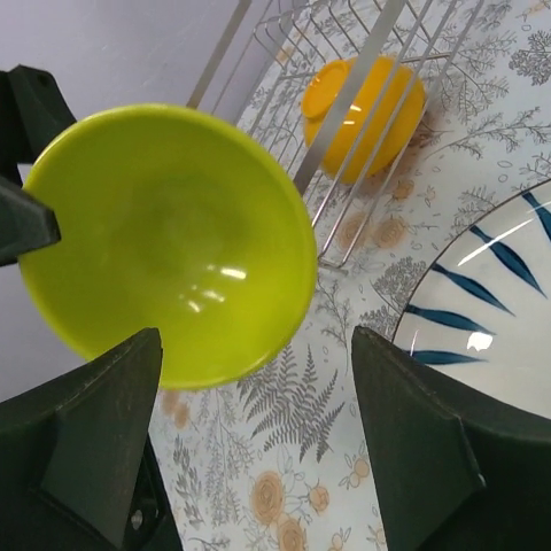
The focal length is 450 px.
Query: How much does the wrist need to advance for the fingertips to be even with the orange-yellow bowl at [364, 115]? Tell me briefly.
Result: Around 0.235 m to go.
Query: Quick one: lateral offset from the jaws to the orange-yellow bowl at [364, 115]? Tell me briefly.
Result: That's 0.080 m to the right.
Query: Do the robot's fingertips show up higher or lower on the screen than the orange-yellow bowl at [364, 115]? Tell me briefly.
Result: In the picture, the robot's fingertips appear lower than the orange-yellow bowl at [364, 115].
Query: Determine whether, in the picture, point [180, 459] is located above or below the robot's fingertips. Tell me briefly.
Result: Point [180, 459] appears below the robot's fingertips in the picture.
